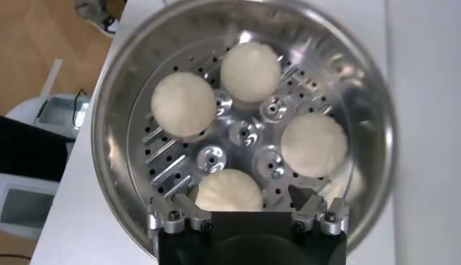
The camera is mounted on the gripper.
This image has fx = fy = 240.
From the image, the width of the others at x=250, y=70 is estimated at 7.2 cm.
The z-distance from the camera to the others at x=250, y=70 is 27.8 cm.
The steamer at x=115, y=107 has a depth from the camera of 24.7 cm.
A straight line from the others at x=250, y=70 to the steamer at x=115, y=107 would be 15.2 cm long.
